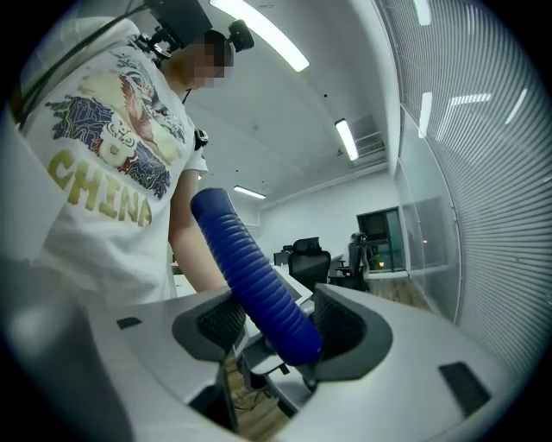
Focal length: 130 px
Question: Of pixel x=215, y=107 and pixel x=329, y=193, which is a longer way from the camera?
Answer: Pixel x=329, y=193

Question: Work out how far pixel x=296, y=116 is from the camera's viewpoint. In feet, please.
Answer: 8.1 feet

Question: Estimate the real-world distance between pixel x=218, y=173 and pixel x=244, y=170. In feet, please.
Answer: 3.0 feet

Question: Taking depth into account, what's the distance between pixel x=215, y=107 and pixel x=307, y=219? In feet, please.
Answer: 13.8 feet

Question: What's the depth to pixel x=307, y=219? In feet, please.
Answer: 15.4 feet

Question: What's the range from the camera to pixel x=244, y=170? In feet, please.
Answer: 13.4 feet

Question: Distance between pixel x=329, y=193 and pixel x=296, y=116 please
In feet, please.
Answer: 8.7 feet

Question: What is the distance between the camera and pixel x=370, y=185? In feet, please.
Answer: 11.3 feet

